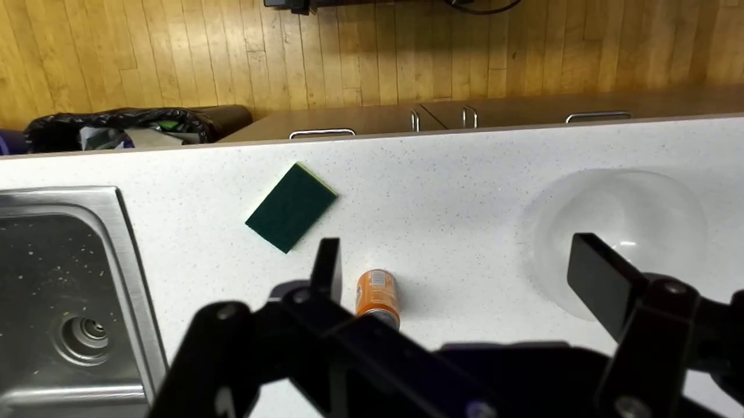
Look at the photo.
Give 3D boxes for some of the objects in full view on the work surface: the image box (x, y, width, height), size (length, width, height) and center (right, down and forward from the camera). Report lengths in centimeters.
1. green sponge: [246, 163, 91, 90]; [11.0, 7.0, 1.6]; [-10.8, -0.2, 57.4] cm

